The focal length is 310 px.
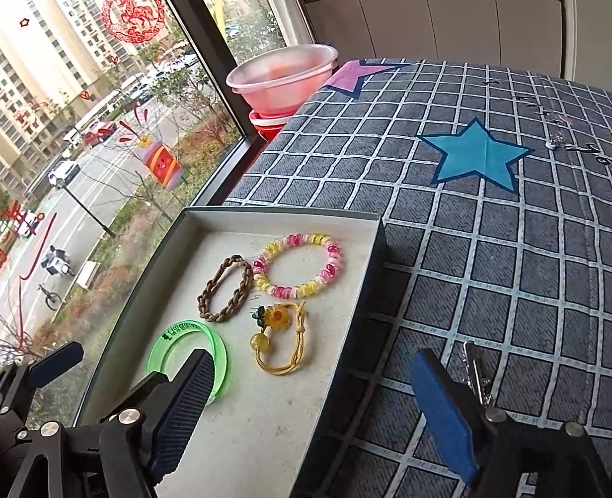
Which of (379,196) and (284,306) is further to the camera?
(379,196)

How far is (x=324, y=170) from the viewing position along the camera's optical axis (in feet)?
1.065

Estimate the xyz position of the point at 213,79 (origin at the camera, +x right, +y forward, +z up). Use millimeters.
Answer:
(-365, 1041, 678)

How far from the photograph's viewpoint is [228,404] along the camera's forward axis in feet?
0.641

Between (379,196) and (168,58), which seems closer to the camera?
(379,196)

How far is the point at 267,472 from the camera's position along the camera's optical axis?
15.8cm

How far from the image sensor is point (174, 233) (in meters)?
0.299

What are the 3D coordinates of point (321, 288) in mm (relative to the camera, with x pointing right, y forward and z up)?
(12, 231, -30)

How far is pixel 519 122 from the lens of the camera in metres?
0.283

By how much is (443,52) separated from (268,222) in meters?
1.299

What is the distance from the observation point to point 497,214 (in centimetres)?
21.9

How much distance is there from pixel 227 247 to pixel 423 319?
7.63 inches

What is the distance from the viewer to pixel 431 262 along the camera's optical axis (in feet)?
0.715

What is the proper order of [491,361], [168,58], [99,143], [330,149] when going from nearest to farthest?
1. [491,361]
2. [330,149]
3. [99,143]
4. [168,58]

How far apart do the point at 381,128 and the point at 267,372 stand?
300mm

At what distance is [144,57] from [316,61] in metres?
0.622

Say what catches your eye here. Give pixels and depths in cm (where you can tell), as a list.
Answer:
- silver hair clip (476, 370): 15.4 cm
- flower charm (277, 317): 21.8 cm
- brown braided band (225, 295)
- green bangle (171, 338)
- shallow grey tray (359, 293): 18.3 cm

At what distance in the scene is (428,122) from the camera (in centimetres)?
32.8
